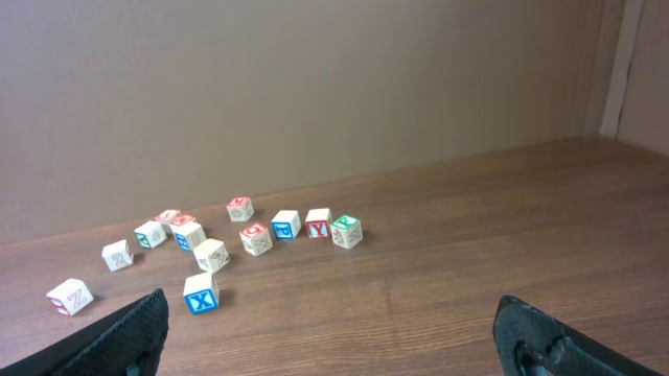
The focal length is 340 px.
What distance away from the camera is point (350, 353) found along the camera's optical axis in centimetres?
29.8

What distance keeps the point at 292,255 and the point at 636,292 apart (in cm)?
35.6

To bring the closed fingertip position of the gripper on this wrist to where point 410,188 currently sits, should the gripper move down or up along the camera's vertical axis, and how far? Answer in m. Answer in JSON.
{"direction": "up", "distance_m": 0.032}

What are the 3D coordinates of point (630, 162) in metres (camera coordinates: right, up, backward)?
(0.458, 0.038, -0.513)

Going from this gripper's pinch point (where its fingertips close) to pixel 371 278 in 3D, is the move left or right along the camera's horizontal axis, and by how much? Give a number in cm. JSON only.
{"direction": "right", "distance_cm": 4.5}

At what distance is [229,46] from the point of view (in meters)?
0.527

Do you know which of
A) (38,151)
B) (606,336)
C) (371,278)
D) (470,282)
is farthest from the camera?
(38,151)

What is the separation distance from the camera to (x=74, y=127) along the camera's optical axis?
0.560 m

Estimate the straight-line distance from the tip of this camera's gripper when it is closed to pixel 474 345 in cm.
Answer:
24.5

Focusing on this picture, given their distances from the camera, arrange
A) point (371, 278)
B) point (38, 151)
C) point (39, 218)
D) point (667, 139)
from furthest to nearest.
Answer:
point (39, 218) > point (38, 151) > point (667, 139) > point (371, 278)

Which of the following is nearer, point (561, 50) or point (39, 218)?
point (561, 50)

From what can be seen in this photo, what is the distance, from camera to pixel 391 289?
360 millimetres

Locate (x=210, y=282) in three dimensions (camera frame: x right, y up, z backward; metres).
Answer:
(-0.134, -0.106, -0.375)

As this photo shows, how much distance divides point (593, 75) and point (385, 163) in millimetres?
393

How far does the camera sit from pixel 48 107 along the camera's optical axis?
543 mm

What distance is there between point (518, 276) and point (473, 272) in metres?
0.044

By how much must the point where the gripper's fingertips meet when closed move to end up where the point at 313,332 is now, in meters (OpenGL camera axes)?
(-0.017, -0.105, -0.231)

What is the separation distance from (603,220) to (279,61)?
494mm

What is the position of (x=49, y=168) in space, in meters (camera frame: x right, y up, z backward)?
(-0.491, 0.032, -0.585)

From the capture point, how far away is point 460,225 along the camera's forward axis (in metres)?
0.442

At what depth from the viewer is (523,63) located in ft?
1.874

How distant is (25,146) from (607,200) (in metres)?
0.889

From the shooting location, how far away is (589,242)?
1.219 ft

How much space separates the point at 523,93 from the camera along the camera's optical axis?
59.3cm

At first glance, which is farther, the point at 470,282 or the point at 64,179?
the point at 64,179

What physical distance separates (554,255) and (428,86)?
1.094ft

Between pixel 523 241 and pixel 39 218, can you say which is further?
pixel 39 218
